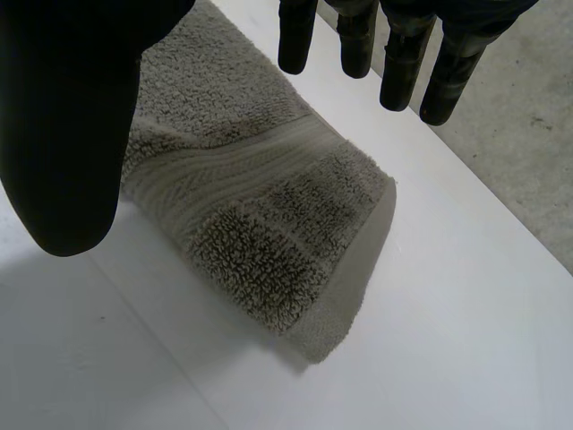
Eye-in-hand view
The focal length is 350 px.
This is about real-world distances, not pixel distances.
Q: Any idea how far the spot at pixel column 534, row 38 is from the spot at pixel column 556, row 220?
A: approximately 10.2 inches
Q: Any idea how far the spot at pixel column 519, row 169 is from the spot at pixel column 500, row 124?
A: approximately 2.9 inches
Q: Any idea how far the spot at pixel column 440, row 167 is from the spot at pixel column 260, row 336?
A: approximately 14.7 inches
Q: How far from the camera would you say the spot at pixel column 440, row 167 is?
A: approximately 19.8 inches
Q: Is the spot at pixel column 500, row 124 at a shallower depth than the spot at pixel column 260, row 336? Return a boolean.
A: false
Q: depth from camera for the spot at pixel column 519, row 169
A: approximately 20.4 inches
